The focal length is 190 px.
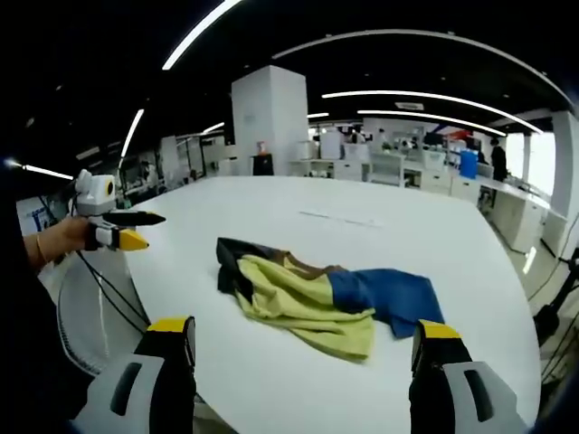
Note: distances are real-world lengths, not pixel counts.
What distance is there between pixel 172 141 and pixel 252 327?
6.05 metres

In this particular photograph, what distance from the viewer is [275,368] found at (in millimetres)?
200

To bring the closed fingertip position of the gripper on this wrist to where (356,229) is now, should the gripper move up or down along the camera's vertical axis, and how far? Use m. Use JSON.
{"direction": "up", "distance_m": 0.065}

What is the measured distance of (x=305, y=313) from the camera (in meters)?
0.26

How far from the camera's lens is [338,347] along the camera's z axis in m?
0.21

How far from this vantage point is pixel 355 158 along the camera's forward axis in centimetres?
232.8

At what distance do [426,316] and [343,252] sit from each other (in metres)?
0.24

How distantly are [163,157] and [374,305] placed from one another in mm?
6022

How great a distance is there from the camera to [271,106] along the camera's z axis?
8.780 ft

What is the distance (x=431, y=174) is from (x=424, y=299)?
7.176 ft

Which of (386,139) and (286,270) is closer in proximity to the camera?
(286,270)

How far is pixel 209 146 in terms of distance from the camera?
4.48m

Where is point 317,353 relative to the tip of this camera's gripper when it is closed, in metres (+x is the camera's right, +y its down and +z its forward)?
(0.011, 0.104, 0.088)

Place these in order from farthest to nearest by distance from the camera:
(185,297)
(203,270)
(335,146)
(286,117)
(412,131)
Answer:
(412,131), (286,117), (335,146), (203,270), (185,297)

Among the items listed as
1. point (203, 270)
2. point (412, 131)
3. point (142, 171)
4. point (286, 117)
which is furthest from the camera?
point (412, 131)

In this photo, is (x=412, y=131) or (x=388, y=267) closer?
(x=388, y=267)

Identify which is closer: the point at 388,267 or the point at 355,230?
the point at 388,267

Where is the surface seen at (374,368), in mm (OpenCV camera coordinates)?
(93, 169, 181)

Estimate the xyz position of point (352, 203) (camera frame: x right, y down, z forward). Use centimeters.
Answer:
(20.6, -11.2, 72.9)

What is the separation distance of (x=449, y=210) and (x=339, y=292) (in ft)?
2.27

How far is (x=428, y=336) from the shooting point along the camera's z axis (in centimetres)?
6.8

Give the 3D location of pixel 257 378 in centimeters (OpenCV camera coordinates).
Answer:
(-5.4, 18.4, 18.7)

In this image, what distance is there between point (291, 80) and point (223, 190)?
3102 mm

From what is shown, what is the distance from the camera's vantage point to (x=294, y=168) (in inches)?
126.78

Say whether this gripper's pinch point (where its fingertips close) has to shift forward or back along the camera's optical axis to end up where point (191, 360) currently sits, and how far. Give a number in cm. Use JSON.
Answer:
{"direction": "back", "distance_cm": 6.1}

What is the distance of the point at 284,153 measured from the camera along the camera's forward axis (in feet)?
10.23

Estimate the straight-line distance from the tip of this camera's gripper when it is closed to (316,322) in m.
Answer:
0.15
